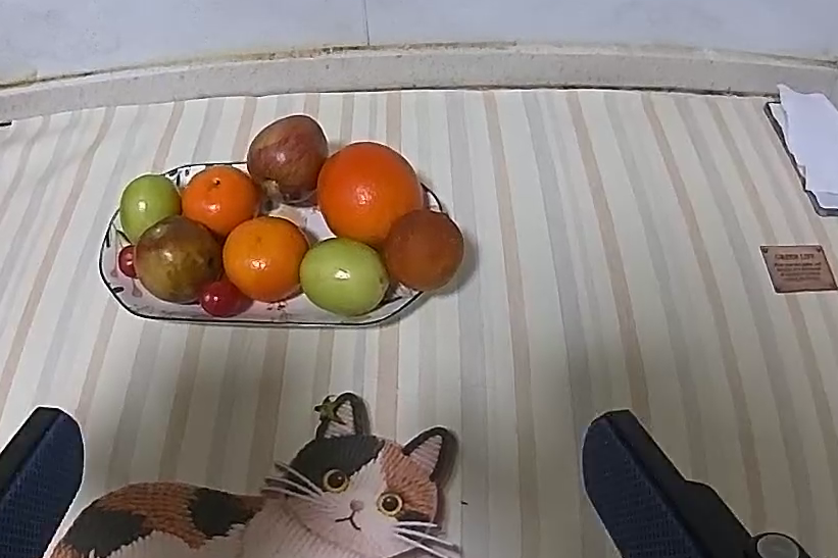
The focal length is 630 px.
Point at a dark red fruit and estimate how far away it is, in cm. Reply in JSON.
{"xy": [425, 249], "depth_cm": 41.0}
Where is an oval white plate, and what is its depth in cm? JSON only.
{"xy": [173, 310], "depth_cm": 46.7}
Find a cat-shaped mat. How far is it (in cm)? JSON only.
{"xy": [254, 540], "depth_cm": 37.1}
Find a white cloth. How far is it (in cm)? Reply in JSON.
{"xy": [826, 152], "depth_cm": 48.0}
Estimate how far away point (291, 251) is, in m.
0.45
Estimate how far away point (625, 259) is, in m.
0.47
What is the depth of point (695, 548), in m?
0.07
